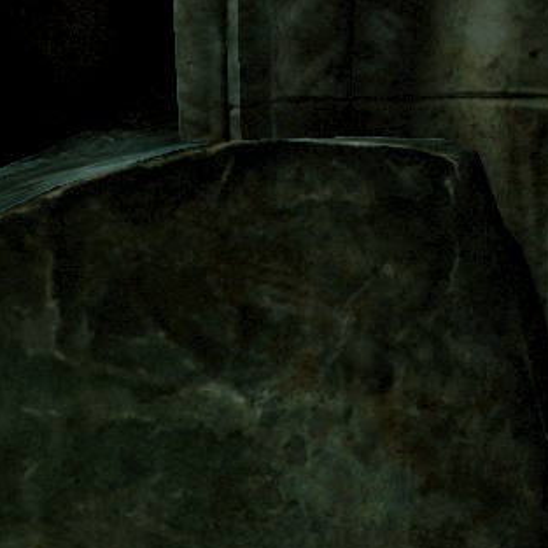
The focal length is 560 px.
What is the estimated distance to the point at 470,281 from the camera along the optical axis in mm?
930

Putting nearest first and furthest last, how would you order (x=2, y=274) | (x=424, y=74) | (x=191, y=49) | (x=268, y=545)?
(x=2, y=274) < (x=268, y=545) < (x=424, y=74) < (x=191, y=49)

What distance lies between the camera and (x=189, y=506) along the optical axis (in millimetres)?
929

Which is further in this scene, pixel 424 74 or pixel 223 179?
pixel 424 74

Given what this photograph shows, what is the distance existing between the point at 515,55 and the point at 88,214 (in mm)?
771

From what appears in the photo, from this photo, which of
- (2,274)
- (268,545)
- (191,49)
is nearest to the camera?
(2,274)

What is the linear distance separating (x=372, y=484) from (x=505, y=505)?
0.80 ft

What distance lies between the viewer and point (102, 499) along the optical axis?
93 cm

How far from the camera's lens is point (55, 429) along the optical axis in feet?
2.97

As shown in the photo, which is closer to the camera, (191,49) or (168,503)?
(168,503)

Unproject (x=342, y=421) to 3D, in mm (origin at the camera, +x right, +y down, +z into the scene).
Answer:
(116, 238, 918)

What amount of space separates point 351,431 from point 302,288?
0.25 metres

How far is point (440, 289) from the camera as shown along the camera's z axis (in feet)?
3.01

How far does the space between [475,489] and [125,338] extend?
0.63 meters

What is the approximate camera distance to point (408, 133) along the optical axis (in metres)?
1.17

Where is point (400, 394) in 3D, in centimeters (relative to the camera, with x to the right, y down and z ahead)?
(21, 20, 91)

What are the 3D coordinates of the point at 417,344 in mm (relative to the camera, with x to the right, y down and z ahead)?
(241, 114, 909)

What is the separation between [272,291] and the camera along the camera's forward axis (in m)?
0.91

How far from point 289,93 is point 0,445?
2.48ft

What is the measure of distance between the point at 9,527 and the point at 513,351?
86 centimetres

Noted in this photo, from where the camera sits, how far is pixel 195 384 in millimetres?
897

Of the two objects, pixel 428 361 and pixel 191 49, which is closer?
pixel 428 361

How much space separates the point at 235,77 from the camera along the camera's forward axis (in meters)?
1.23
